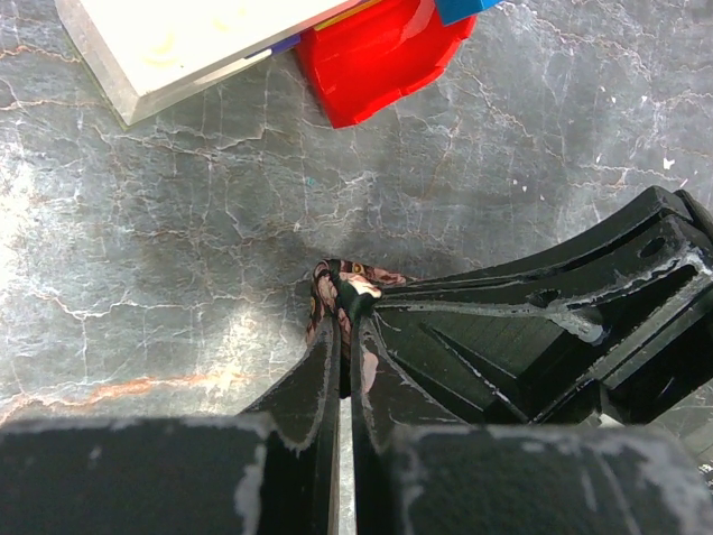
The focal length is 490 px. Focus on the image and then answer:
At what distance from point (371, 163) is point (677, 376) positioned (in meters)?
0.130

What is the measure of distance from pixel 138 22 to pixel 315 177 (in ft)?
0.351

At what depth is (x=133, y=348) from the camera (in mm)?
171

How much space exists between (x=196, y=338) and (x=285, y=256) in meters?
0.046

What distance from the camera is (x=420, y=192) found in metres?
0.215

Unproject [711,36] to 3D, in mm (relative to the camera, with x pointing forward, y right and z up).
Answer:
(291, 214, 139)

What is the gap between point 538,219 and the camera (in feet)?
0.824

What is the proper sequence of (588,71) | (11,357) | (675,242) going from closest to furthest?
(675,242) < (11,357) < (588,71)

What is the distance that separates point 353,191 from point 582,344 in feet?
0.338

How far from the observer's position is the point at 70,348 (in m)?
0.162

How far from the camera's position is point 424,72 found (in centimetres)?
17.6

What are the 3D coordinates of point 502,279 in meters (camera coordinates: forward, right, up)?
(0.169, 0.051, -0.004)

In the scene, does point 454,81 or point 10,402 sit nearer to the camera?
point 10,402

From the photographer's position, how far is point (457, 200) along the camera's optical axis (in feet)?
0.739

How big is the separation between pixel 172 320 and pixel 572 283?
5.38 inches

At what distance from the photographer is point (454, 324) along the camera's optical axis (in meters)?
0.171

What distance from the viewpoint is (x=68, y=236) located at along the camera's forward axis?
0.156 m

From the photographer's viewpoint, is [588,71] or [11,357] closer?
[11,357]

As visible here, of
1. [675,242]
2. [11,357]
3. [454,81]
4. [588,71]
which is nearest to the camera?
[675,242]

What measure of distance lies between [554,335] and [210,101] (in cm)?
14.2

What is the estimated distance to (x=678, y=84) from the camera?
0.285 m

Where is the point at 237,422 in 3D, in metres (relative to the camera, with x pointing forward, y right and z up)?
(0.035, -0.009, -0.011)

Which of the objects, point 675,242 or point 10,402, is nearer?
point 675,242
